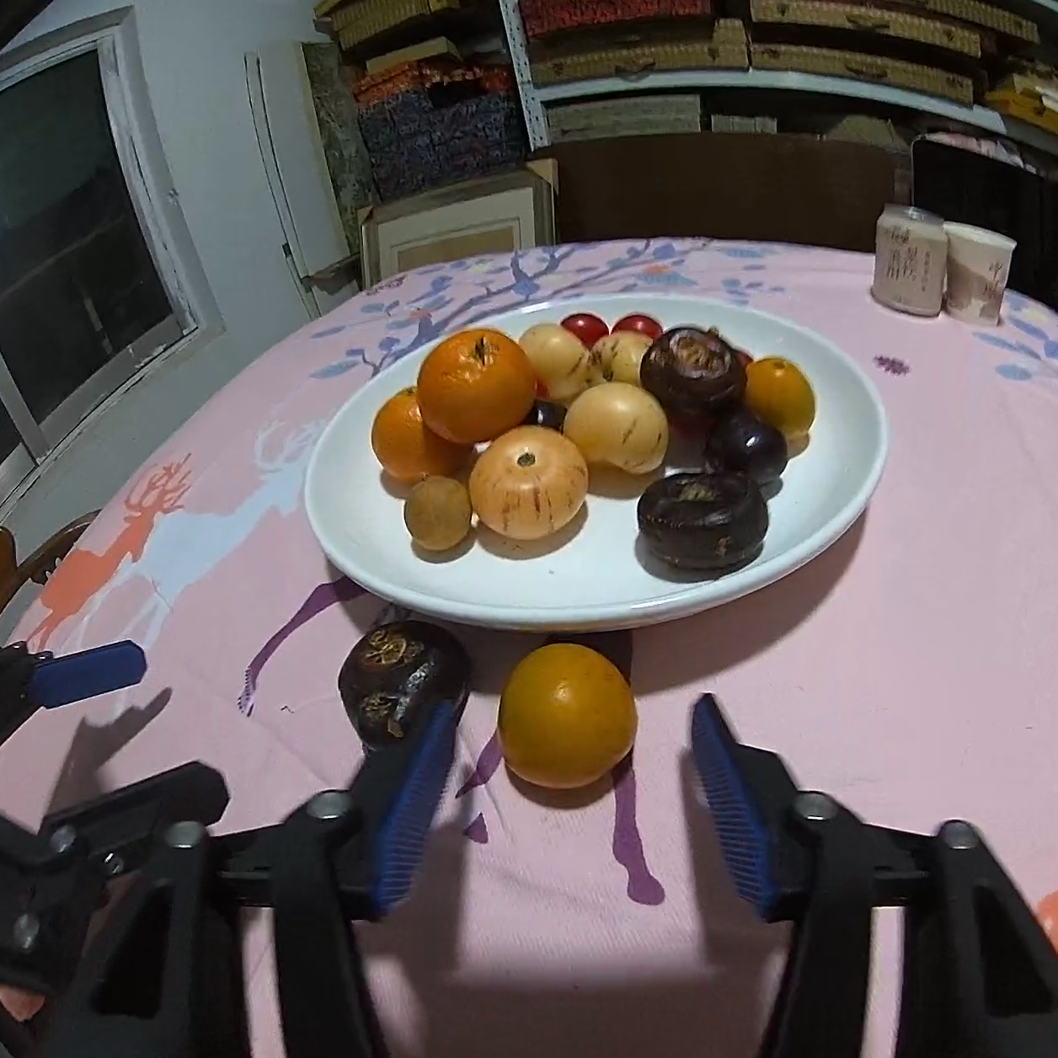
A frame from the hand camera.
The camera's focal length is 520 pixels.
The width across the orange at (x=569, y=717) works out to 35 millimetres.
